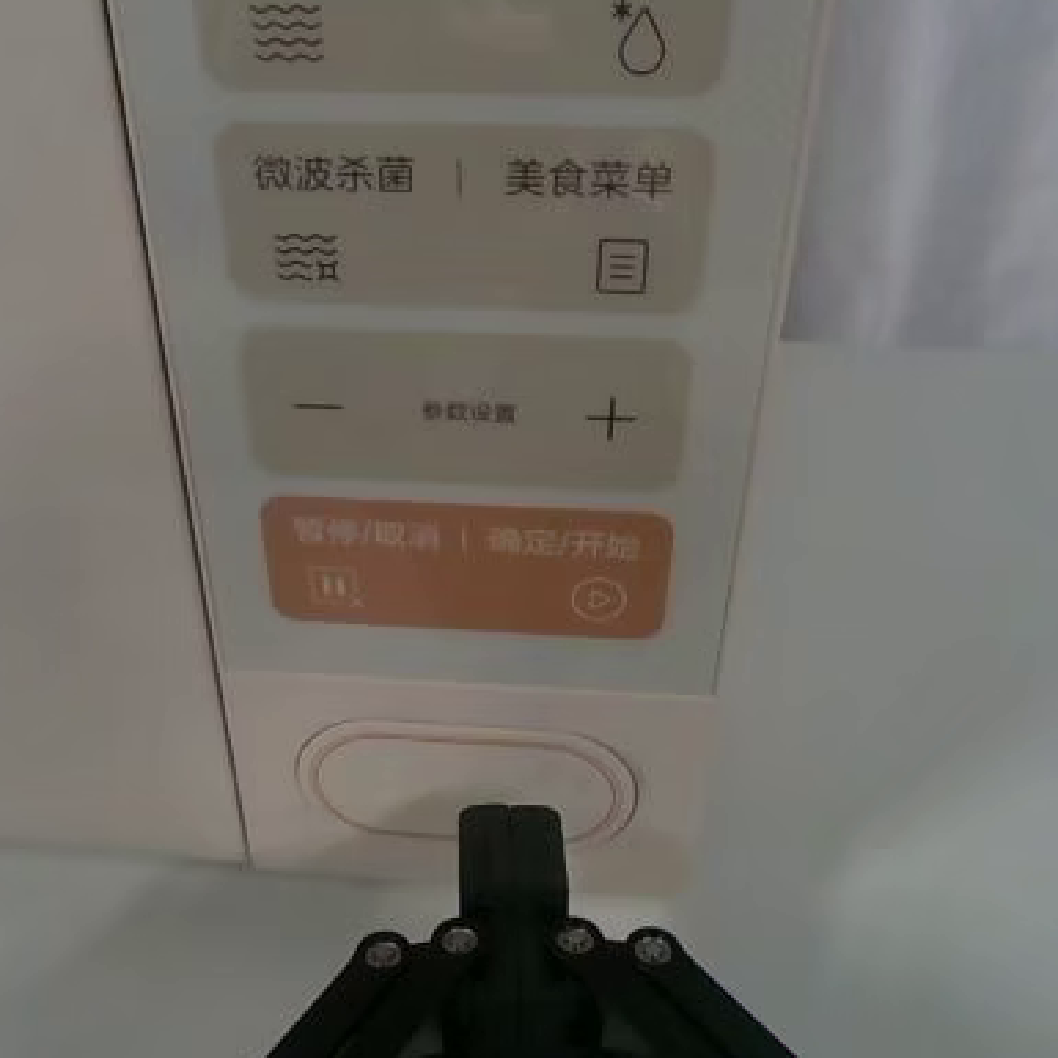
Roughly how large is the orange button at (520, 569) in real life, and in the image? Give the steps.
True span ≈ 5.9 cm
Endpoints: (265, 558), (669, 577)
Span in pixels = √((669 - 265)² + (577 - 558)²) = 404 px
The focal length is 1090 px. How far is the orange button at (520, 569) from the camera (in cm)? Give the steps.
Distance = focal length · true span / span in pixels = 1090 · 5.9 / 404 = 15.9 cm
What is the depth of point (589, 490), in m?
0.149
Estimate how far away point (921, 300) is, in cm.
48.9
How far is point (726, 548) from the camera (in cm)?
15.2
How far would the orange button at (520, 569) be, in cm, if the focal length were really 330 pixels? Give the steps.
Distance = focal length · true span / span in pixels = 330 · 5.9 / 404 = 4.8 cm
